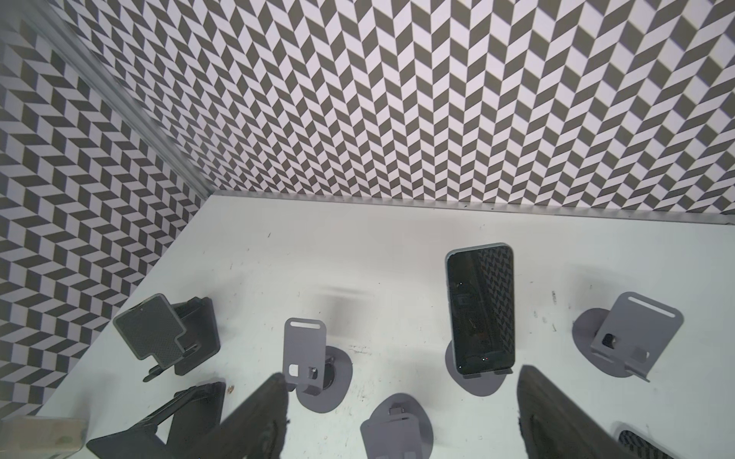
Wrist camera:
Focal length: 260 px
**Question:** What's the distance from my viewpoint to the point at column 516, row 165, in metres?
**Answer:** 0.443

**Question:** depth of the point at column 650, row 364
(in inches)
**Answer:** 11.3

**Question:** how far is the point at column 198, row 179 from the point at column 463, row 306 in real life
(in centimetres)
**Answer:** 73.2

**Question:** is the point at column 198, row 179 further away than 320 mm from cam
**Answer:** yes

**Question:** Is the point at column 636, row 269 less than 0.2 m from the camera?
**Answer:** no

